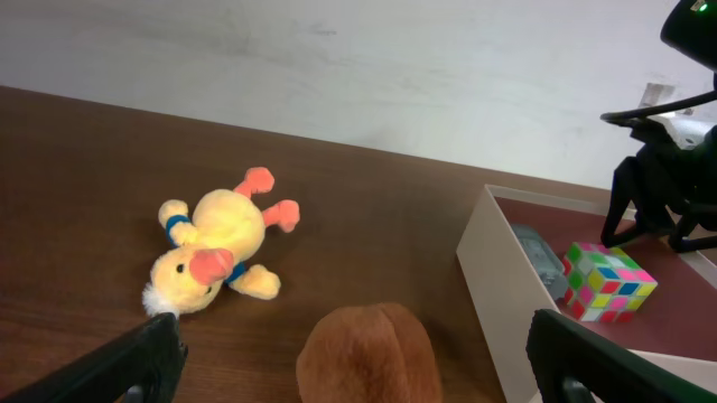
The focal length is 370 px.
Question: Which statement about distance from the camera is true: the brown plush is nearer or the cube @ (611,286) is nearer?
A) the cube is nearer
B) the brown plush is nearer
Answer: B) the brown plush is nearer

Question: From the camera's perspective, is 'to the right of the brown plush' a wrong description of where the cube @ (611,286) is?
A) yes
B) no
Answer: B) no

Question: After mirroring the image horizontally, which of the two has the larger x coordinate, the cube @ (611,286) or the brown plush?
A) the cube
B) the brown plush
Answer: B) the brown plush

Question: When rendering a z-buffer whose values increase with distance from the camera, which has the larger value, the brown plush or the cube @ (611,286)?
A) the brown plush
B) the cube
Answer: B) the cube

